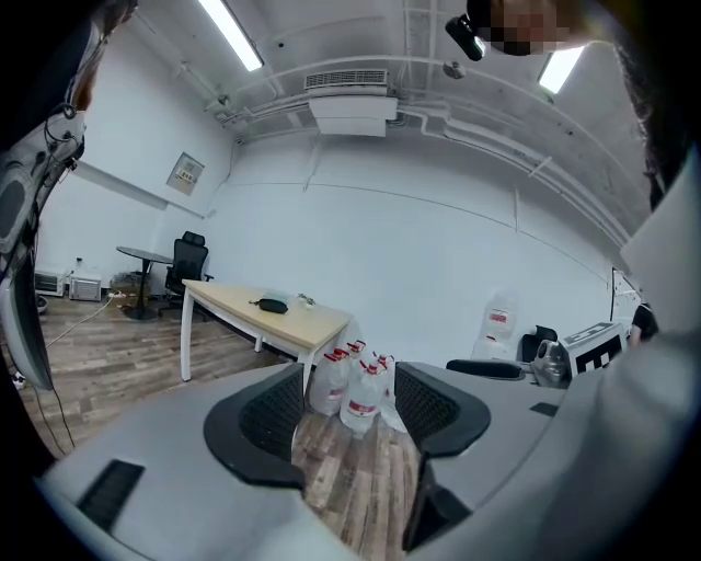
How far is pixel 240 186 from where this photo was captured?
2.170 meters

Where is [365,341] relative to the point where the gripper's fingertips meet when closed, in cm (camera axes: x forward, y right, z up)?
(150.7, 13.8, -55.8)

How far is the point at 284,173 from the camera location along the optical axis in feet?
6.612

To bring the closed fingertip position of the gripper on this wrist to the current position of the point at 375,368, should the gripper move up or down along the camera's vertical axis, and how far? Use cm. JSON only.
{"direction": "down", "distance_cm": 59.1}

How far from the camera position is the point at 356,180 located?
1.809m

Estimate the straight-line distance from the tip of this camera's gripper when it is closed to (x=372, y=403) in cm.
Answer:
120.5

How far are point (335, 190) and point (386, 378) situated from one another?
201.9 centimetres

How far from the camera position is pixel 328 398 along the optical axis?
1.082m

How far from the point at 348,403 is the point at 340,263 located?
1.286 meters

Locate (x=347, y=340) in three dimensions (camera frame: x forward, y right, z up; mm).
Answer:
(1647, -32, -610)

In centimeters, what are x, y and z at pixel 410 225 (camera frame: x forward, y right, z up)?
(164.3, 62.7, 59.4)

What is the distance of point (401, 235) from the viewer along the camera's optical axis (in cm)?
165.0

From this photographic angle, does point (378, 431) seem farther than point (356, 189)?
No

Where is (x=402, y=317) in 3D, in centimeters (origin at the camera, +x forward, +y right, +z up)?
(157.4, 51.1, -35.7)

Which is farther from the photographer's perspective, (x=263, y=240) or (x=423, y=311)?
(x=263, y=240)

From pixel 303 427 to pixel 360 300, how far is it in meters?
1.194

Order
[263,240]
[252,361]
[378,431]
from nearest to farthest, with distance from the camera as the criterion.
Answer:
[378,431] → [252,361] → [263,240]

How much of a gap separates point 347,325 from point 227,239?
7.061 ft

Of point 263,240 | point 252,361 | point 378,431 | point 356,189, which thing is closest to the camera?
point 378,431

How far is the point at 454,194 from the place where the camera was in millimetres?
1585

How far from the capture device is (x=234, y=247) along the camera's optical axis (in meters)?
2.042

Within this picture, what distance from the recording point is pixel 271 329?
64.5 centimetres

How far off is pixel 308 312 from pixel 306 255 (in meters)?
0.882

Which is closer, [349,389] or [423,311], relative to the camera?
[349,389]

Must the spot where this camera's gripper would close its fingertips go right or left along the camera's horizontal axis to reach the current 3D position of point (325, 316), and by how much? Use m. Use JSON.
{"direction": "left", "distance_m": 0.194}

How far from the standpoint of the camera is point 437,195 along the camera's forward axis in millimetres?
1618

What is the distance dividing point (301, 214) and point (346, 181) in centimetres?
67.9
